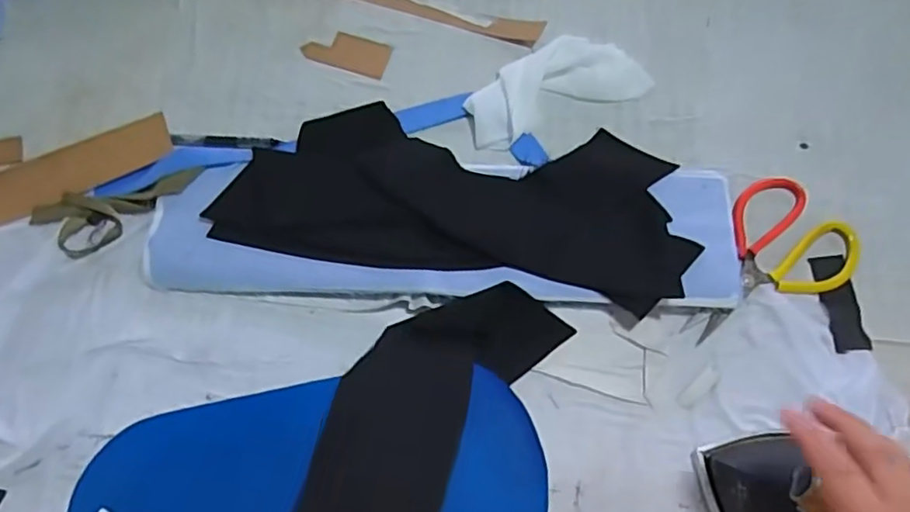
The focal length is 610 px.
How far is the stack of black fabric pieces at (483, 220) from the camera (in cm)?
52.4
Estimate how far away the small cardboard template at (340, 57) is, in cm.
59.8
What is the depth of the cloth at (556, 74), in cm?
57.8
